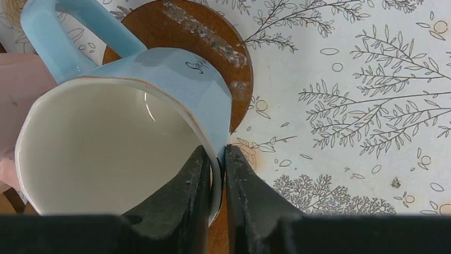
1. When packing items in order from the camera's right side to its left side, would the gripper be packed before the light blue cup?
[A] no [B] yes
[B]
2. The light blue cup never gets reached by a sideways scan starting at the image centre if the scan goes which way, right or left?
[A] right [B] left
[A]
